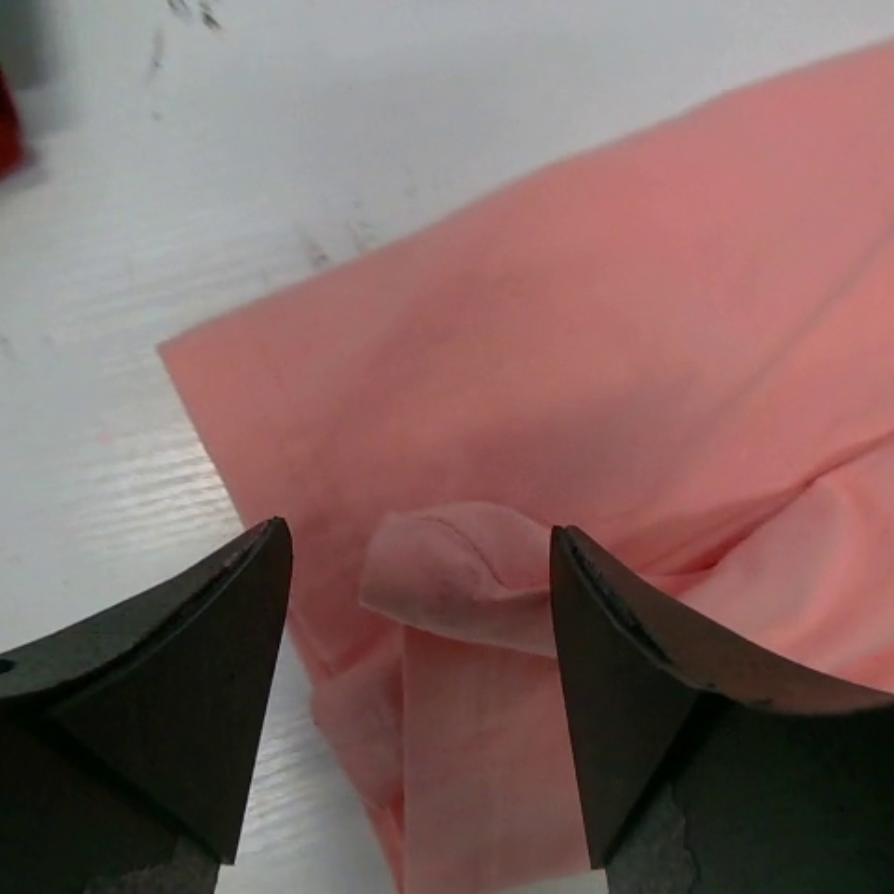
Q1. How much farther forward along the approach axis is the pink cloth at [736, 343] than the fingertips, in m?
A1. 0.082 meters

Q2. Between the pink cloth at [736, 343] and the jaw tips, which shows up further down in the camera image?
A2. The jaw tips

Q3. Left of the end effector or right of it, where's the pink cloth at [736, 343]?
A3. Right

